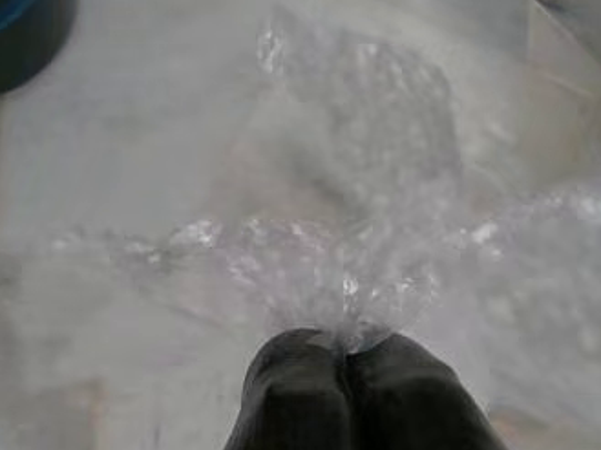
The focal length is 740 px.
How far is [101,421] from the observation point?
0.661 meters

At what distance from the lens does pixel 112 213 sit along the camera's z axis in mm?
708

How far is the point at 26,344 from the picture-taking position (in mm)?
667

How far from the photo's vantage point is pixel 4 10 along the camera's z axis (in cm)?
57.4

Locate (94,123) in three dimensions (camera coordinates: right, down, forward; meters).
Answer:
(-0.205, -0.100, 0.726)

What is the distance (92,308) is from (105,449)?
13.3 centimetres

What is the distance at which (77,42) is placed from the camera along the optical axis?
2.442 ft

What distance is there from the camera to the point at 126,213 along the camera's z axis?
2.328ft

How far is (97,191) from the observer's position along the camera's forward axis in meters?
0.711

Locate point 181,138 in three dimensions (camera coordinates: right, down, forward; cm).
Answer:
(-11.9, -8.5, 73.4)

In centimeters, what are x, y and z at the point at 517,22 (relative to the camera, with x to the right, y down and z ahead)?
(22.9, -21.3, 84.0)

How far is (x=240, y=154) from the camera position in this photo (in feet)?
2.420

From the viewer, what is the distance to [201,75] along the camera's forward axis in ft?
2.468

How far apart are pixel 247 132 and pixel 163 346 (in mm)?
227
